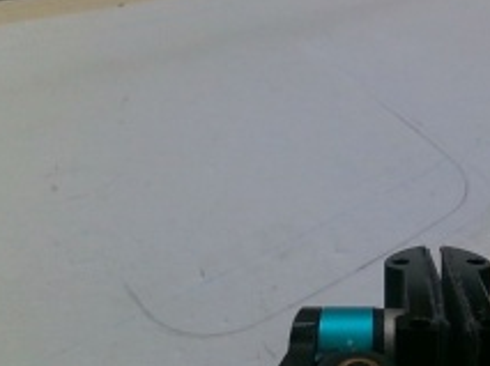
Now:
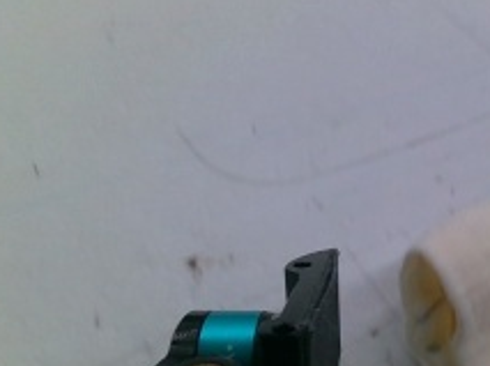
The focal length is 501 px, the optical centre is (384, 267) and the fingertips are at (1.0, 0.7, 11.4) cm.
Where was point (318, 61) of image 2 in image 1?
[264, 181]
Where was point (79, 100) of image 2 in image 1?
[23, 264]
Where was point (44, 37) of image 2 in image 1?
out of view
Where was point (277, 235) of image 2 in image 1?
out of view
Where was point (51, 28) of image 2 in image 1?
out of view
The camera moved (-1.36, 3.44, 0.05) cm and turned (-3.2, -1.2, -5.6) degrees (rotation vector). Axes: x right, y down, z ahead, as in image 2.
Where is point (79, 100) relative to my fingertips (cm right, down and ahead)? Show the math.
Match in image 1: (23, 264)
Lens distortion: small
Corrected for the turn = (23, 264) rotated by (3.2, 1.2, 5.6) degrees = (41, 202)
Disparity in y = 202 − 100 = 102 px
Pixels from centre = 202 − 267 = -65 px
Depth = (focal length × move down − pixels from centre × move ahead) / disparity = (501 × 3.44 − (-65) × 0.05) / 102 = (1723.44 − (-3.25)) / 102 = 1726.69 / 102 = 16.9 cm
Right of the camera = (x − centre x) × depth / focal length = (79 − 384) × 16.9 / 501 = -10.3 cm
Down from the camera = (y − centre y) × depth / focal length = (100 − 267) × 16.9 / 501 = -5.6 cm
From the fingertips = (right, down, depth) − fingertips = (-10.3, -5.6, 16.9) − (1.0, 0.7, 11.4) = (-11.3, -6.3, 5.5) cm
Between the fingers? no
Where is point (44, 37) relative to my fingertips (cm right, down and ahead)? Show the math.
Match in image 1: out of view, so can't triangulate
Depth by eye ≈ 18.2 cm
Right of the camera ≈ -12.5 cm
Down from the camera ≈ -8.4 cm
From the fingertips = (right, down, depth) − fingertips = (-12.5, -8.4, 18.2) − (1.0, 0.7, 11.4) = (-13.5, -9.1, 6.8) cm
Between the fingers? no
